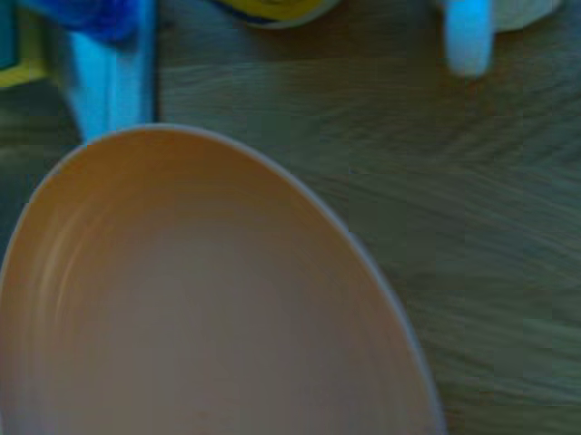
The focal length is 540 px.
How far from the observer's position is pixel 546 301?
23.7 cm

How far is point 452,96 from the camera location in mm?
253

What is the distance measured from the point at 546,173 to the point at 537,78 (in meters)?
0.04

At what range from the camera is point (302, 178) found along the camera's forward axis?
11.03 inches

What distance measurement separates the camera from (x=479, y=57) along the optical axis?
183 millimetres

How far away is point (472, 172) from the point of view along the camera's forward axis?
25.0 cm

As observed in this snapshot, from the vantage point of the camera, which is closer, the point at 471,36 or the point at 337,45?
the point at 471,36

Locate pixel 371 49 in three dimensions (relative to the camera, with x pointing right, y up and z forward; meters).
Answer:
(0.036, 0.084, 0.268)

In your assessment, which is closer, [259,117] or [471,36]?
[471,36]

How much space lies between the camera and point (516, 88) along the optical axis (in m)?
0.24

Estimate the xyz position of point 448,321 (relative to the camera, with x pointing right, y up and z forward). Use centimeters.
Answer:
(6.9, -4.6, 25.1)

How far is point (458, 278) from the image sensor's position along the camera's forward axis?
0.25m

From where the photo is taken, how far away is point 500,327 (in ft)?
0.80

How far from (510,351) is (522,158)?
0.280 feet

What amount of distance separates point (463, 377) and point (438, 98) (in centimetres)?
12.9

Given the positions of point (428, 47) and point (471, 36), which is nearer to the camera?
point (471, 36)

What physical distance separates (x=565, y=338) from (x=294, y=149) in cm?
15.3

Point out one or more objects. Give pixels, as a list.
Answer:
- plate [201, 300]
